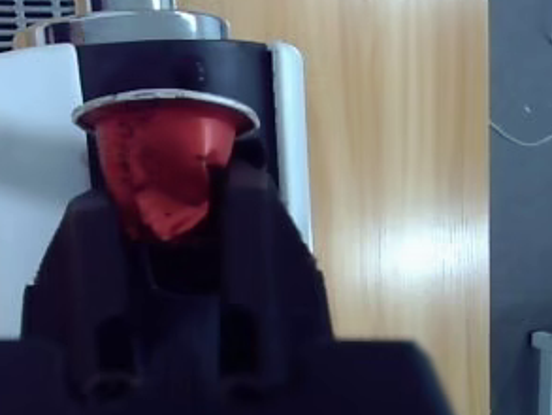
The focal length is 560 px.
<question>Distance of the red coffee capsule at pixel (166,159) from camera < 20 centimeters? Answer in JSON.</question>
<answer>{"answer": true}</answer>
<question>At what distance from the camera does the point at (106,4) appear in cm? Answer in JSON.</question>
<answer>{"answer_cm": 14.7}</answer>
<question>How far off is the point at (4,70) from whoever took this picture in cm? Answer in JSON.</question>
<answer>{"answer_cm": 11.6}</answer>
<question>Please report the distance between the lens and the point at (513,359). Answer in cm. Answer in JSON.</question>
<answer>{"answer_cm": 175.0}</answer>
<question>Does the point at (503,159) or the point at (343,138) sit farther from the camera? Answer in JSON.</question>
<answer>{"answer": "point at (503,159)"}</answer>
